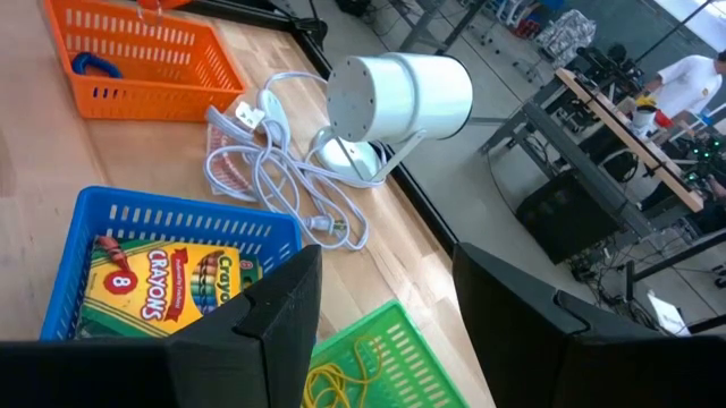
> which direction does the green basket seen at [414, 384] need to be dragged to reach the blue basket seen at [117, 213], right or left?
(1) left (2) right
1
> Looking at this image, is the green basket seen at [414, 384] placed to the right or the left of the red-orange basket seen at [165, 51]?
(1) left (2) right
2
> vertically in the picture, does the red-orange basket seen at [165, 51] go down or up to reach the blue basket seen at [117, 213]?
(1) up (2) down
2
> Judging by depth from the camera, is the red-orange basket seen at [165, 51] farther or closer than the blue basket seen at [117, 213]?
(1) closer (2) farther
2
